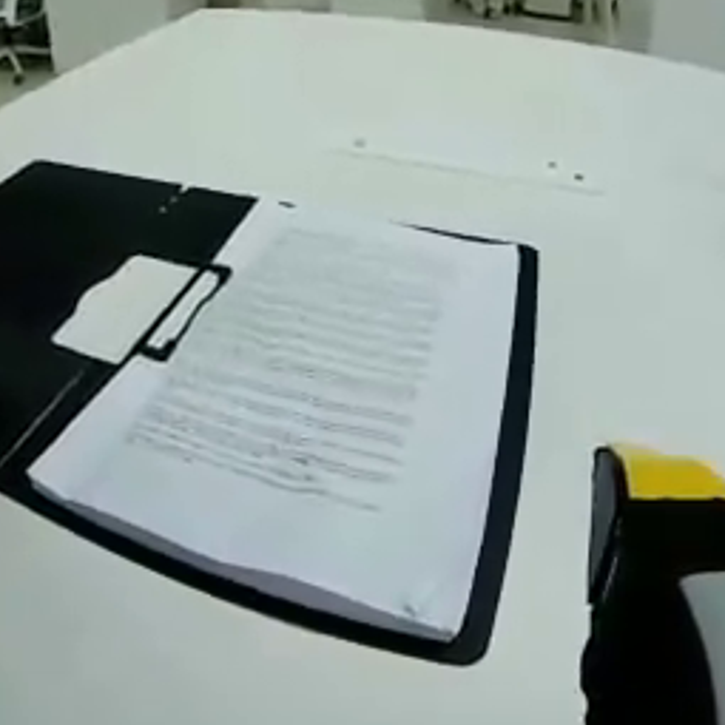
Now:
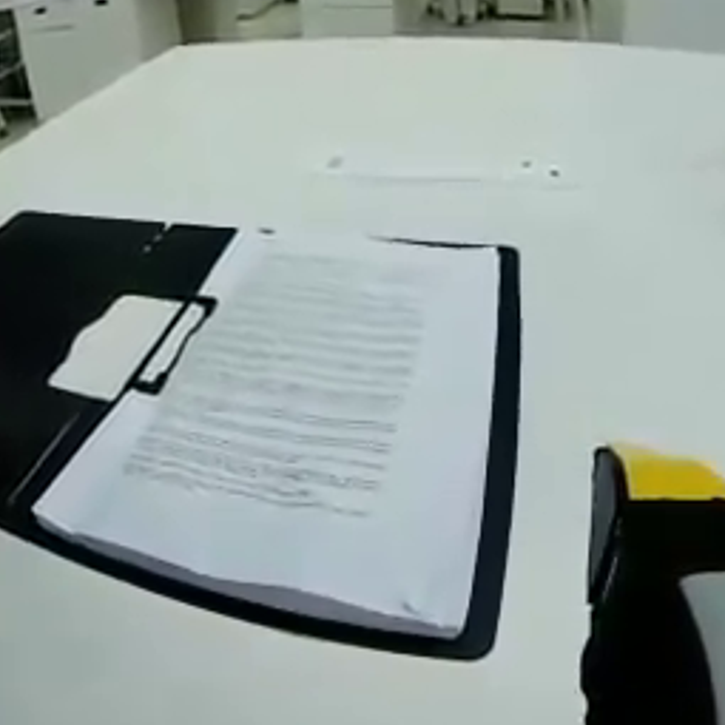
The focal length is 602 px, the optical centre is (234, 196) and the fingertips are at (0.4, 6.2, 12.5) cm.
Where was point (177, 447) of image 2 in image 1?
[183, 420]
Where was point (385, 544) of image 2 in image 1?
[390, 539]
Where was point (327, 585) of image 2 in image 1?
[328, 578]
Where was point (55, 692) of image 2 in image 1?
[42, 667]
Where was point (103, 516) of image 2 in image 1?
[101, 484]
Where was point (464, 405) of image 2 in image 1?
[477, 402]
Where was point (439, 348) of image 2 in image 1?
[454, 341]
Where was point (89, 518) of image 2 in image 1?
[86, 486]
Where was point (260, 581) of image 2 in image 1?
[261, 567]
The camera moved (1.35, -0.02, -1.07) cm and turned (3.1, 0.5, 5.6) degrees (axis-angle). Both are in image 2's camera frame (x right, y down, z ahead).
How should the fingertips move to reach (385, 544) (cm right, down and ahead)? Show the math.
In image 1: (390, 539)
Lens distortion: too large to triangulate
Depth ≈ 22.9 cm
Right of the camera ≈ 6.7 cm
Down from the camera ≈ 15.5 cm
Offset = (right, down, depth) − fingertips = (6.7, 15.5, 22.9) − (0.4, 6.2, 12.5) = (6.3, 9.3, 10.4) cm
Would the fingertips close on that exact spot? no
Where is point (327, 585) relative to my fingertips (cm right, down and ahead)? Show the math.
In image 1: (328, 578)
Lens distortion: too large to triangulate
Depth ≈ 21.4 cm
Right of the camera ≈ 3.9 cm
Down from the camera ≈ 16.5 cm
Offset = (right, down, depth) − fingertips = (3.9, 16.5, 21.4) − (0.4, 6.2, 12.5) = (3.5, 10.3, 8.9) cm
Would the fingertips close on that exact spot? no
